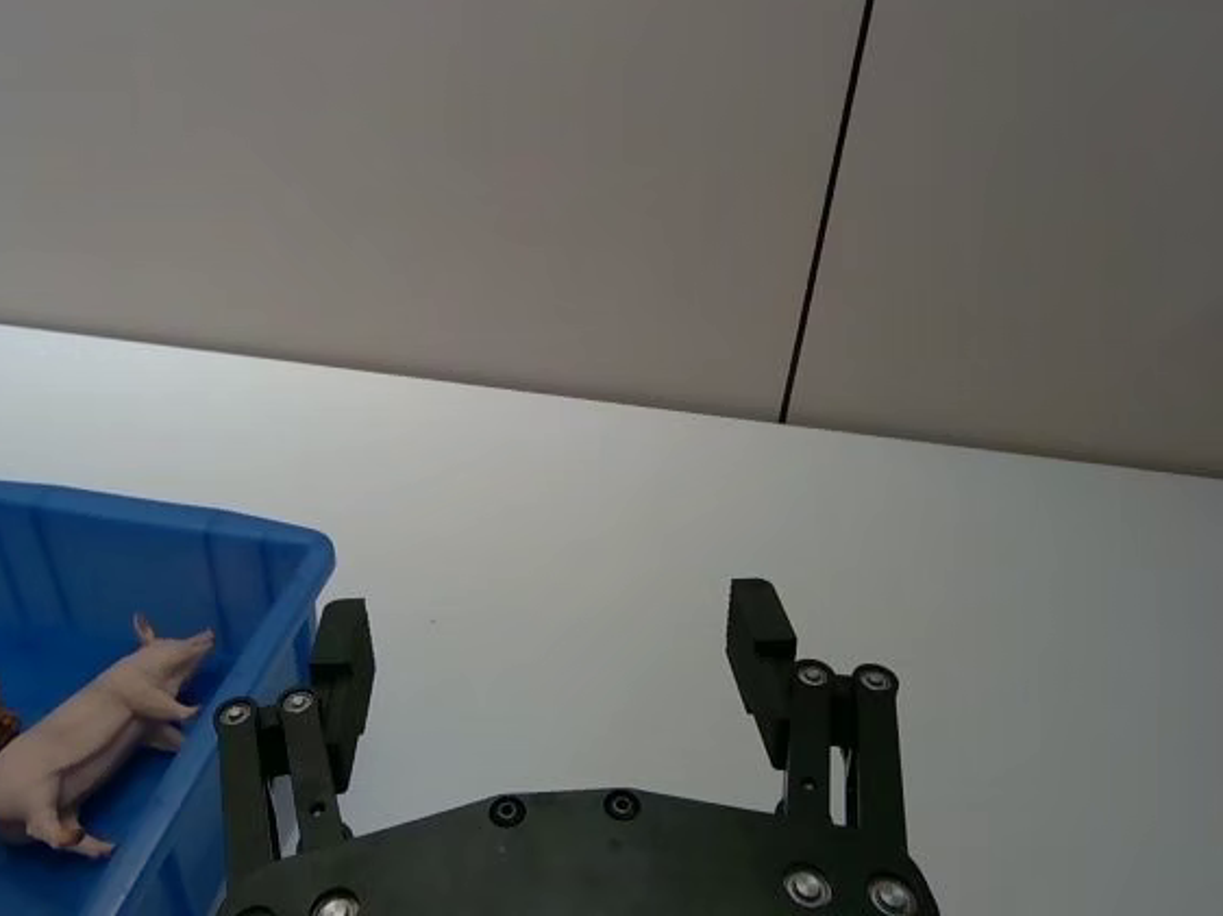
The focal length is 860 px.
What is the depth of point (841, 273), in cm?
49.1
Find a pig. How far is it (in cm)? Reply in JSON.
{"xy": [33, 790], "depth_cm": 27.2}
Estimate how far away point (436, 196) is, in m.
0.518
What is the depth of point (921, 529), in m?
0.456
